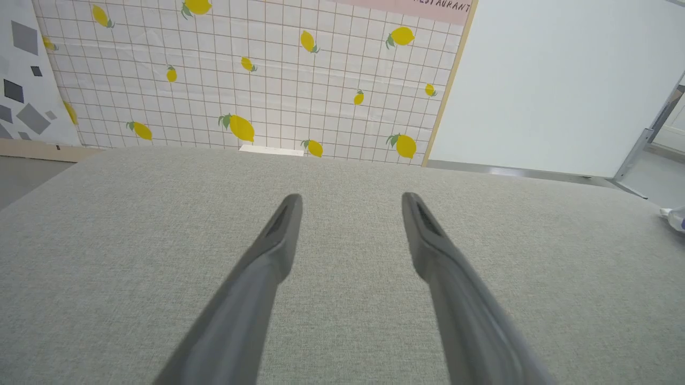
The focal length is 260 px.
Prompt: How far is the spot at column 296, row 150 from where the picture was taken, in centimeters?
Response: In this image, the depth of the spot at column 296, row 150 is roughly 97.4 cm.

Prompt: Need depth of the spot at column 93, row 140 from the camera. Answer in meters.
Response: The spot at column 93, row 140 sits 0.925 m from the camera.

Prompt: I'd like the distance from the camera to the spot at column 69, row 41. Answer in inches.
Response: The spot at column 69, row 41 is at a depth of 29.2 in.

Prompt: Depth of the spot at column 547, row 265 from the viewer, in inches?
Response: Seen from the camera, the spot at column 547, row 265 lies at a depth of 11.0 in.

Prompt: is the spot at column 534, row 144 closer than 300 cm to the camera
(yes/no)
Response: Yes.

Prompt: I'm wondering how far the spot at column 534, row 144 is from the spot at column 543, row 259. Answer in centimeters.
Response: From the spot at column 543, row 259 to the spot at column 534, row 144 it is 119.4 cm.

